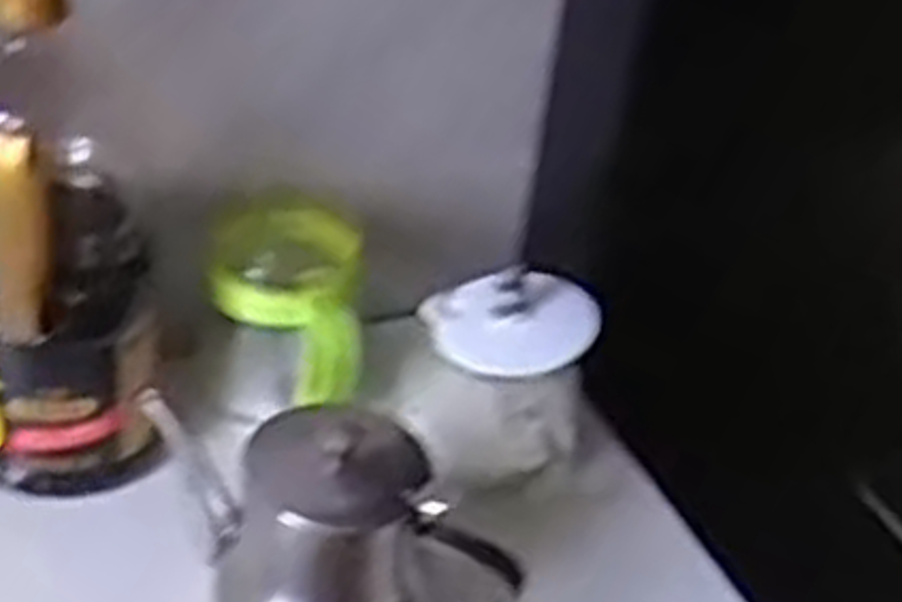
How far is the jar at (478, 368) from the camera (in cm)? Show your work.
Edges: (491, 274), (491, 490)
Actual size: about 11.2 cm
Size in pixels = 490 - 274 = 216 px
Focal length: about 1530 px
Distance from the camera = focal length * actual size / size in pixels = 1530 * 11.2 / 216 = 79.3 cm
